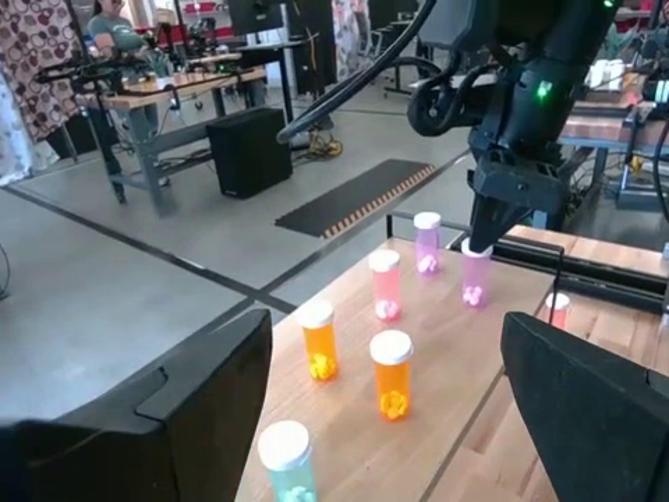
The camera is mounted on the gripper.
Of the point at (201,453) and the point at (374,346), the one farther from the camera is the point at (374,346).
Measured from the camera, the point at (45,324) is 88.7 inches away.
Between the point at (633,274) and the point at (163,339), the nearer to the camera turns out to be the point at (633,274).
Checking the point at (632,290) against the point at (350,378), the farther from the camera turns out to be the point at (632,290).
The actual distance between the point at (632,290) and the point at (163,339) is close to 74.6 inches.
